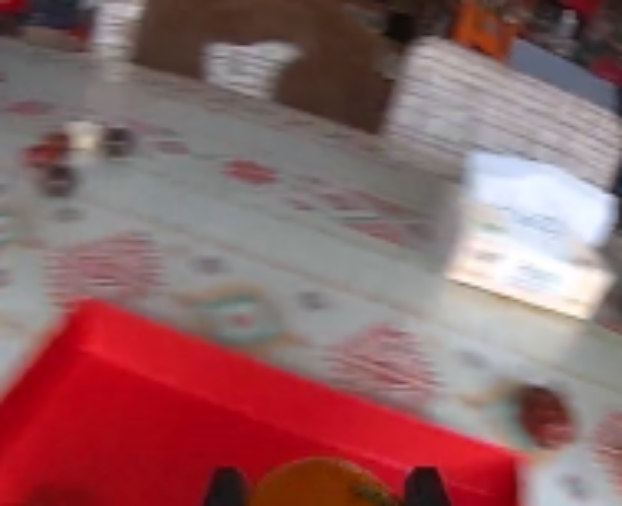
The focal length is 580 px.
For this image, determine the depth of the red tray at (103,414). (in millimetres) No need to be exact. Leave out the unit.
257
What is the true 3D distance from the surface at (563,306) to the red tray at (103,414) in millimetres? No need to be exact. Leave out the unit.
378
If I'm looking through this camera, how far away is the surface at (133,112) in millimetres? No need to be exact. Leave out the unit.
592
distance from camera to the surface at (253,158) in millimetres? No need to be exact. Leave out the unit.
565
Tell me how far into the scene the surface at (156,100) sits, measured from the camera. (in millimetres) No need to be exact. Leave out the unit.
640
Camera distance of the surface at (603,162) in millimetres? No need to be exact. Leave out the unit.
940
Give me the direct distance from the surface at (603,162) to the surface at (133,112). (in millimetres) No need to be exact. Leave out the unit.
785
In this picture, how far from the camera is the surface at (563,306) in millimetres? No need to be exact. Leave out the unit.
464
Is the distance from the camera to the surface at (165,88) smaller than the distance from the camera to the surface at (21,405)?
nope
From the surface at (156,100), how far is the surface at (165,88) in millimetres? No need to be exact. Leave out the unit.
53
